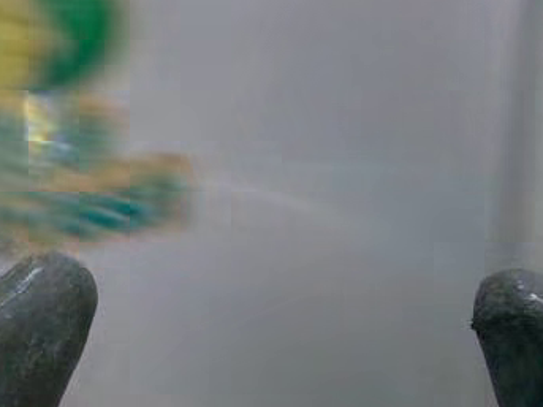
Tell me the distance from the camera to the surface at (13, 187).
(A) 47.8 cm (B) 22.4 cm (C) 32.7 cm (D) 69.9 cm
(C) 32.7 cm

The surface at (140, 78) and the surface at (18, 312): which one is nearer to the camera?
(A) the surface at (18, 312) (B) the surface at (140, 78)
(A) the surface at (18, 312)

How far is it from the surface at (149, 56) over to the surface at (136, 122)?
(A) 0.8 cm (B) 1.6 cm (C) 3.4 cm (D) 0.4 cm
(C) 3.4 cm

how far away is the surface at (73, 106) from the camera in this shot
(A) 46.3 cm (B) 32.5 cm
(B) 32.5 cm

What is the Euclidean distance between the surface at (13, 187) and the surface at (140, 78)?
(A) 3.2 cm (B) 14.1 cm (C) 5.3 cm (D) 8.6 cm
(D) 8.6 cm

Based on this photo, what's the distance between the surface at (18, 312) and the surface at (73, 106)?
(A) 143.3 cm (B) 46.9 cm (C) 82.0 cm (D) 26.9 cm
(D) 26.9 cm

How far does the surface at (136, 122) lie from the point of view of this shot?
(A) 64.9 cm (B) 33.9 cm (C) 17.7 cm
(B) 33.9 cm

